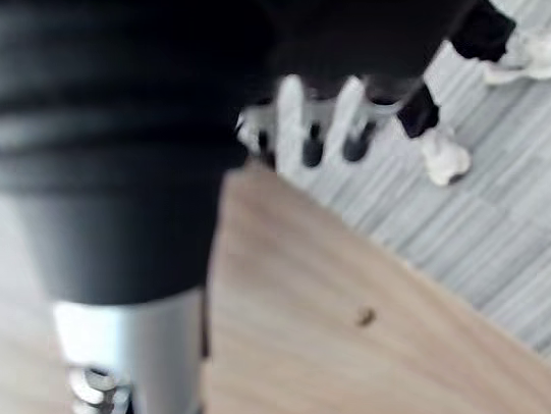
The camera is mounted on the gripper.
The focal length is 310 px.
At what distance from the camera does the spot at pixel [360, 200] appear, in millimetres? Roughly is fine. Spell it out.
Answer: one thousand three hundred forty-four millimetres
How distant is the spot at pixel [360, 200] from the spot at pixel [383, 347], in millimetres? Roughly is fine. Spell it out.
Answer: one thousand two hundred four millimetres
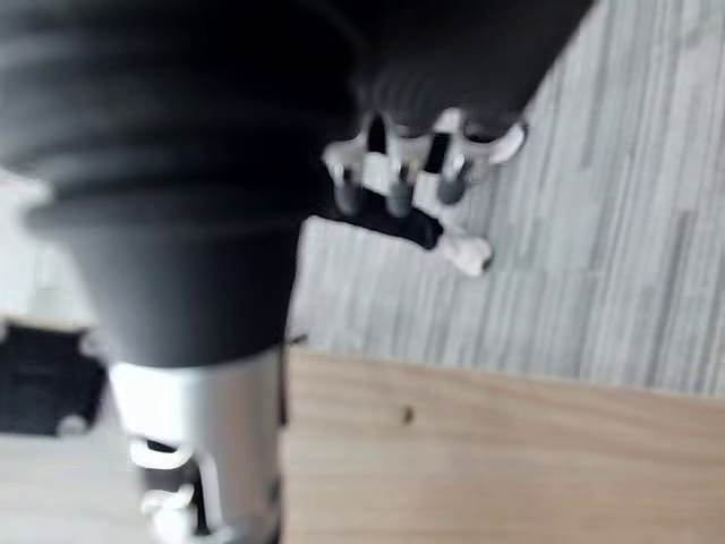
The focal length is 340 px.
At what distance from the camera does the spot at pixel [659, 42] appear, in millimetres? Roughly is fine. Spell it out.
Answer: seven hundred nineteen millimetres
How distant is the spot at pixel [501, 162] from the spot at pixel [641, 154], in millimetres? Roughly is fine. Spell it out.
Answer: four hundred fifty-eight millimetres
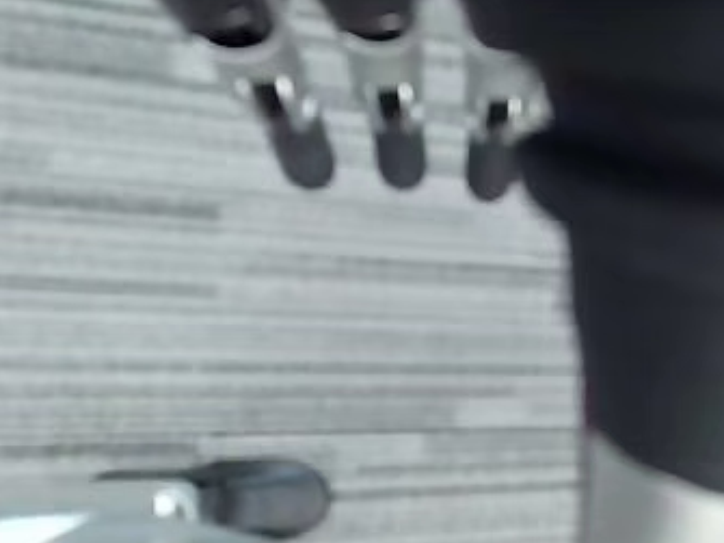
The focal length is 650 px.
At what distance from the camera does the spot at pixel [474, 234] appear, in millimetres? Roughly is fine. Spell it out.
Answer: six hundred fifty millimetres
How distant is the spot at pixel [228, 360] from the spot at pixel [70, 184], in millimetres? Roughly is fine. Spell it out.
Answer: one hundred ninety-eight millimetres
